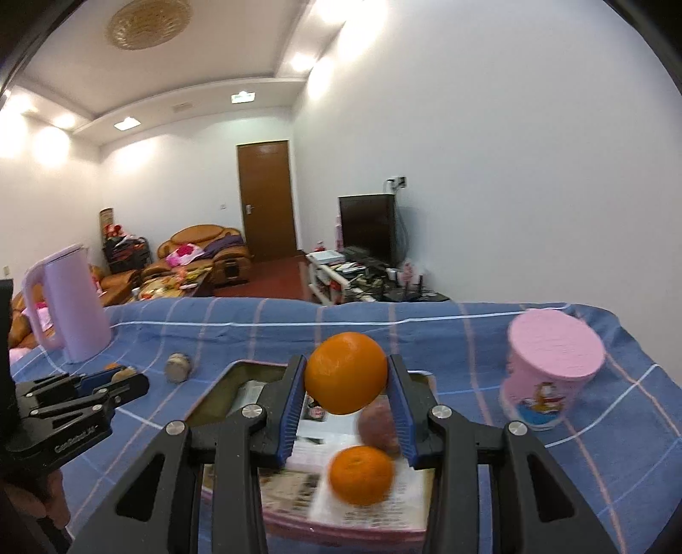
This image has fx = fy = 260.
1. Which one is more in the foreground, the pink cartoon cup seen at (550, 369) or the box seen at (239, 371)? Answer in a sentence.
Depth-wise, of the pink cartoon cup seen at (550, 369) and the box seen at (239, 371), the nearer is the pink cartoon cup.
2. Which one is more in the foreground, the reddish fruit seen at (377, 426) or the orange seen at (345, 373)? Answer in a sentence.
Depth-wise, of the reddish fruit seen at (377, 426) and the orange seen at (345, 373), the nearer is the orange.
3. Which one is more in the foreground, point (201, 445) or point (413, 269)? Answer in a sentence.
Depth-wise, of point (201, 445) and point (413, 269), the nearer is point (201, 445).
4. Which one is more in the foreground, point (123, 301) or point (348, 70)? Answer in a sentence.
Depth-wise, of point (123, 301) and point (348, 70), the nearer is point (348, 70).
